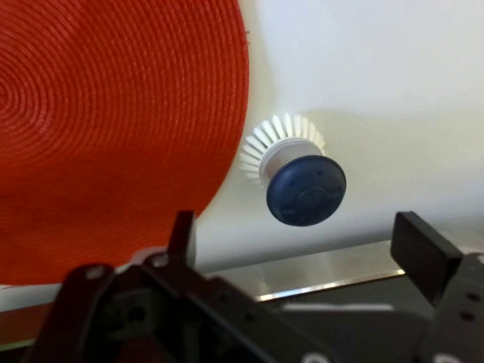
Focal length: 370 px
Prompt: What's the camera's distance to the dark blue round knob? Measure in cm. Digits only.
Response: 25.0

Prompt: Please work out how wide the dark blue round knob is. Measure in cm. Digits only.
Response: 5.4

